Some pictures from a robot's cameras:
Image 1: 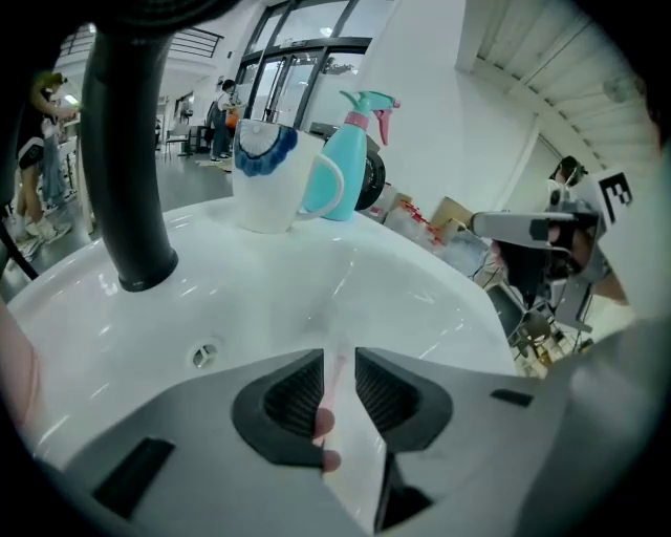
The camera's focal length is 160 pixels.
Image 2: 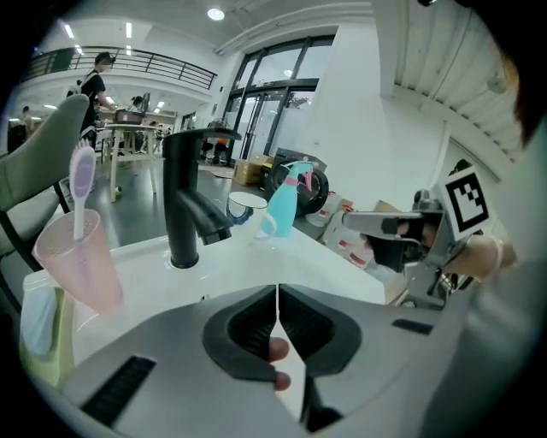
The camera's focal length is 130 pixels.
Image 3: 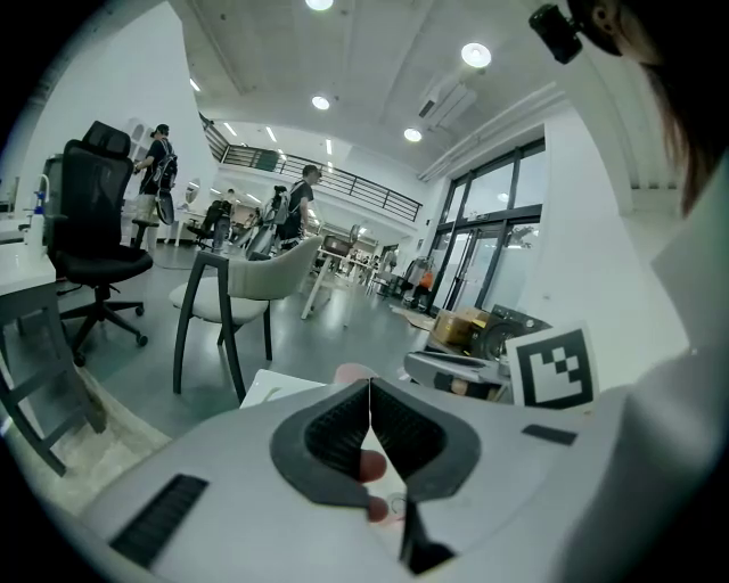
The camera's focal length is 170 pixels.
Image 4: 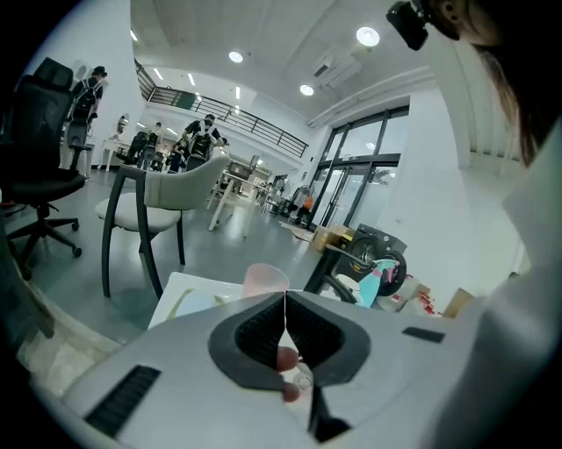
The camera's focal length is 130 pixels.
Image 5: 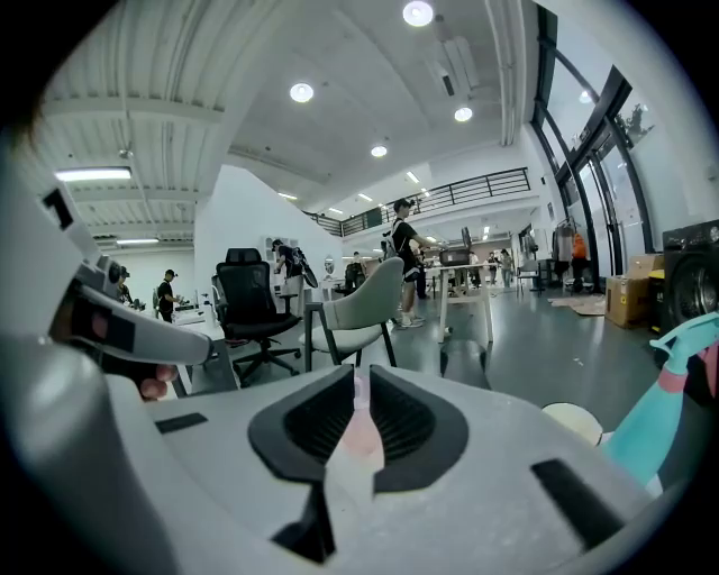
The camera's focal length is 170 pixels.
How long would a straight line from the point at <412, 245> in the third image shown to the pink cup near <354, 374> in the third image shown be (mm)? 5911 millimeters
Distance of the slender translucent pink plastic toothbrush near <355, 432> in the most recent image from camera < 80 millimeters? no
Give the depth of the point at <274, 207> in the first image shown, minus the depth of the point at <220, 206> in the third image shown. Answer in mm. -2662 millimeters
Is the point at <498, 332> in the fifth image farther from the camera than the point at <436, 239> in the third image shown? no
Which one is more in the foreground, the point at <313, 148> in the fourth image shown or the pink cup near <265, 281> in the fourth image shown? the pink cup near <265, 281> in the fourth image shown
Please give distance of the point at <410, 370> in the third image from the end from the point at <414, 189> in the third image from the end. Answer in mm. 6946 millimeters
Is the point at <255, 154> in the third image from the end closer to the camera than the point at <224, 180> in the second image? no
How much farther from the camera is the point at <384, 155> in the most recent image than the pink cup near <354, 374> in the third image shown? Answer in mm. 5392 millimeters
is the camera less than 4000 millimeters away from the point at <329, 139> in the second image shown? yes
